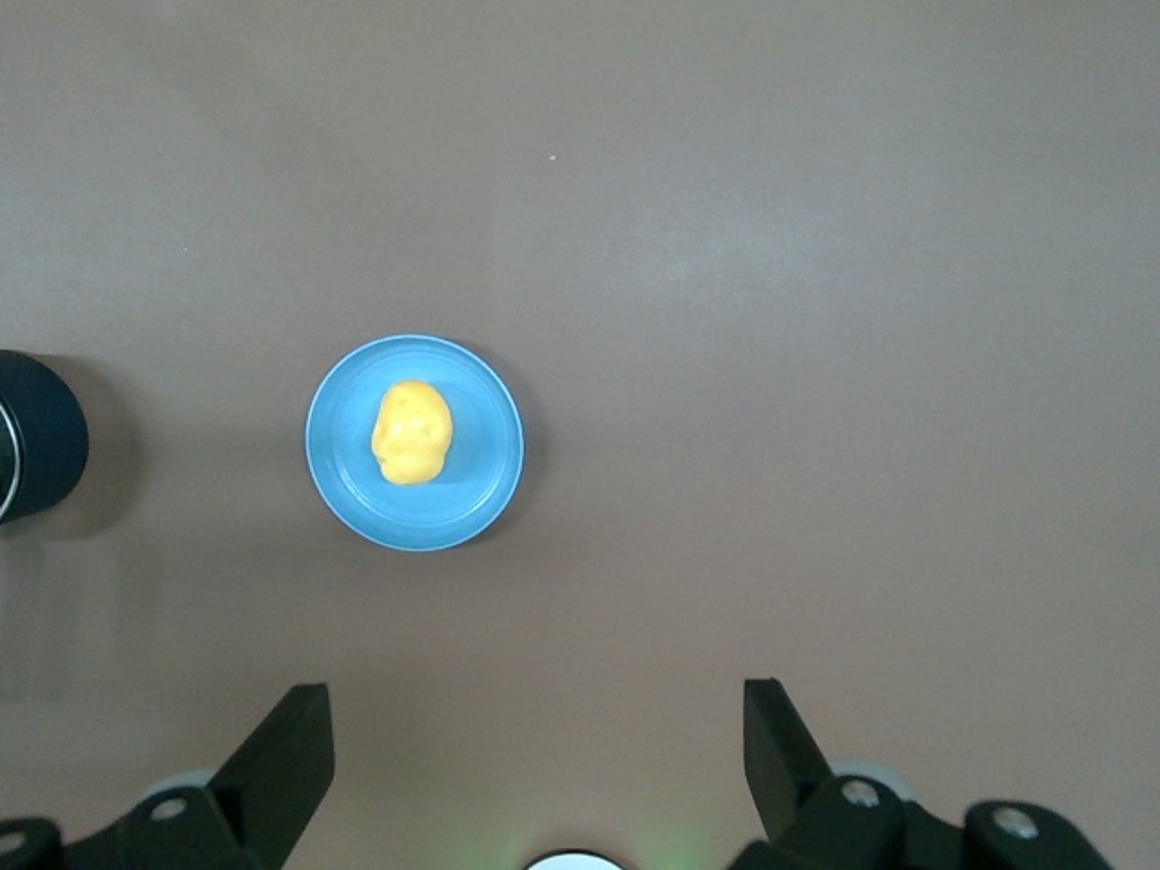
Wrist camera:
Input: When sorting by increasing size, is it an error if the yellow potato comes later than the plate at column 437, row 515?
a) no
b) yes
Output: b) yes
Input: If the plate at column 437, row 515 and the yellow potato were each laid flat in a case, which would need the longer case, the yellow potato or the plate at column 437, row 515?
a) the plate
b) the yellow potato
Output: a) the plate
